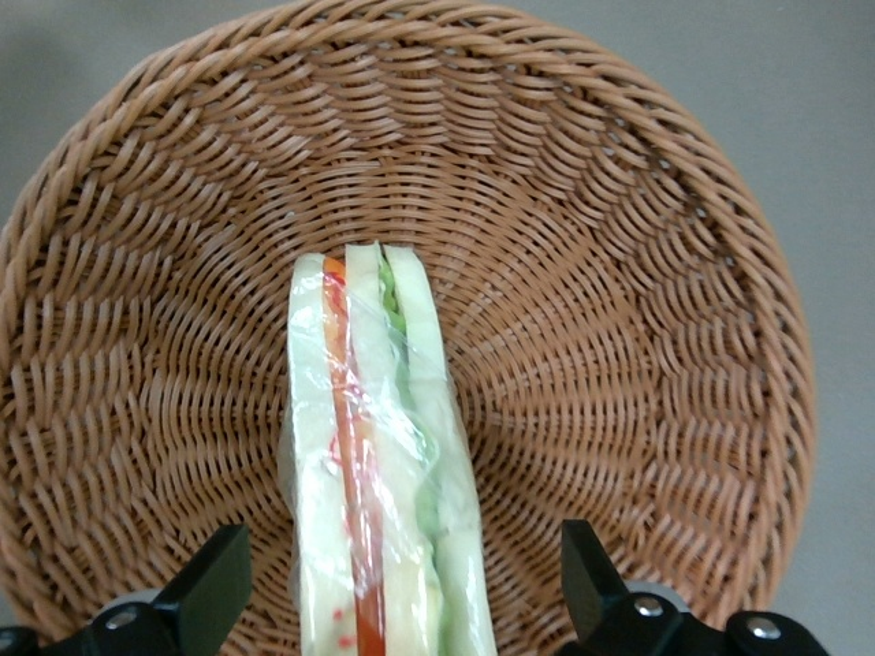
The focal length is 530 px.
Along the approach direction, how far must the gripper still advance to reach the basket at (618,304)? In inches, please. 2.7in.
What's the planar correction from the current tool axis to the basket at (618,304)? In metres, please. Right by 0.087m; up by 0.055m.
